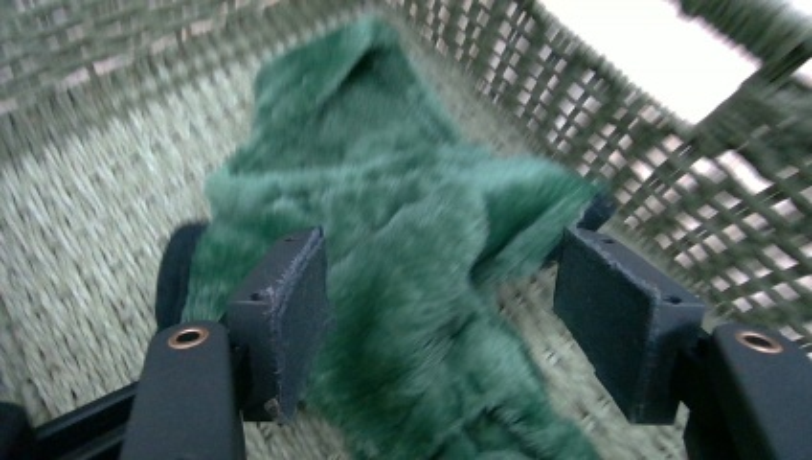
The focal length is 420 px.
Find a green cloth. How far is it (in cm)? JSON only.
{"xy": [443, 217], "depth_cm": 13.3}
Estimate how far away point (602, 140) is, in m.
0.189
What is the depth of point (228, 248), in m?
0.158
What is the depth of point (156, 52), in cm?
24.5
